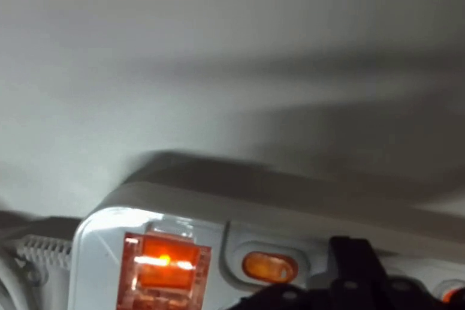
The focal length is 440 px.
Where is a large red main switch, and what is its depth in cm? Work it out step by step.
Location: (163, 279)
Opposite edges: (120, 269), (206, 284)
Apparent size = √((206 - 120)² + (284 - 269)²) = 87 px
True size ≈ 3.3 cm
Distance from the camera = focal length × true size / apparent size = 440 × 3.3 / 87 = 16.7 cm
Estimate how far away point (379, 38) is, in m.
0.180
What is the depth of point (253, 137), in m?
0.192
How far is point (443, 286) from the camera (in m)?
0.181
